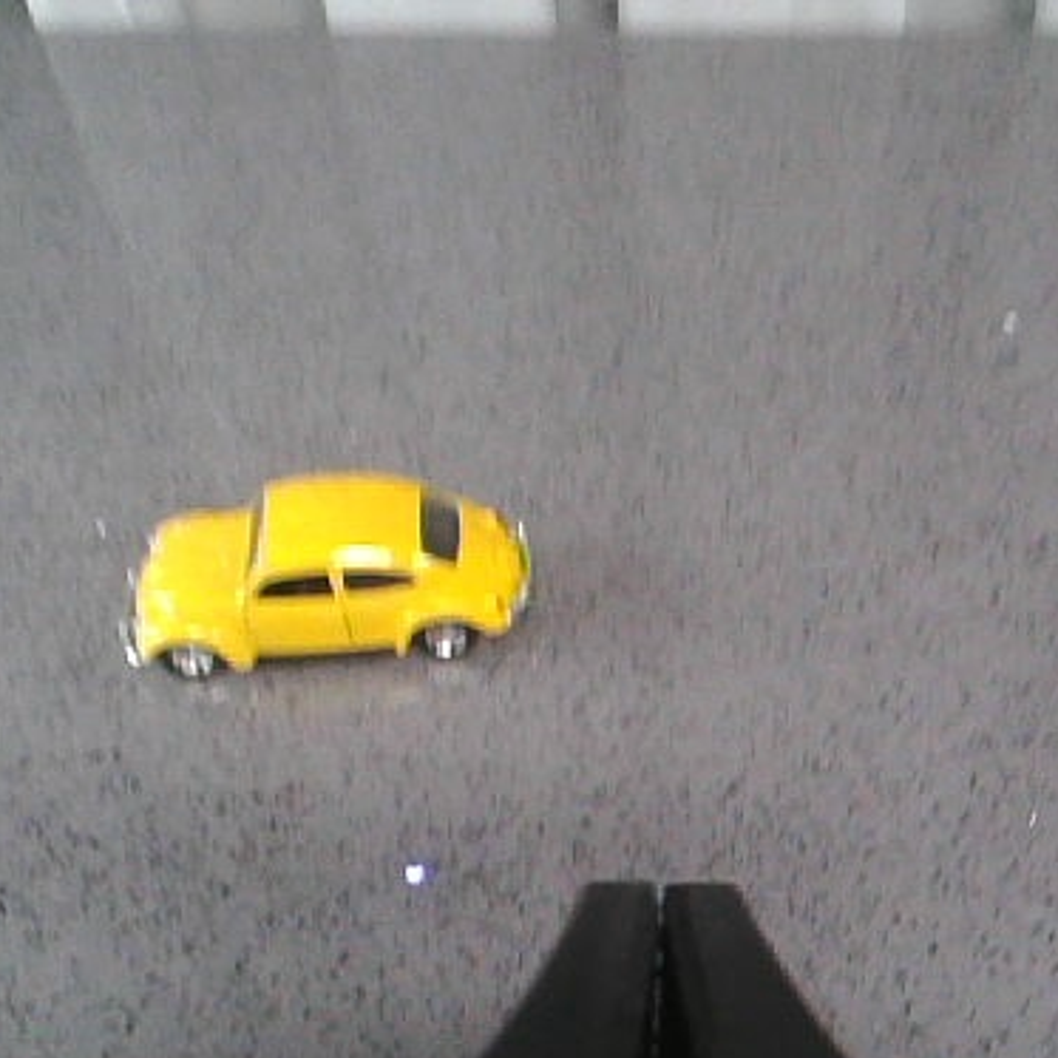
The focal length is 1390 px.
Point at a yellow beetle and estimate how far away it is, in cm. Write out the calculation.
Pixel: (341, 560)
Endpoints: (133, 586), (529, 555)
Apparent size = √((529 − 133)² + (586 − 555)²) = 397 px
True size ≈ 10.7 cm
Distance from the camera = focal length × true size / apparent size = 1390 × 10.7 / 397 = 37.5 cm
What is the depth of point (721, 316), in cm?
48.4
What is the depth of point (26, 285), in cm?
49.8
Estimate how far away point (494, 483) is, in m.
0.433
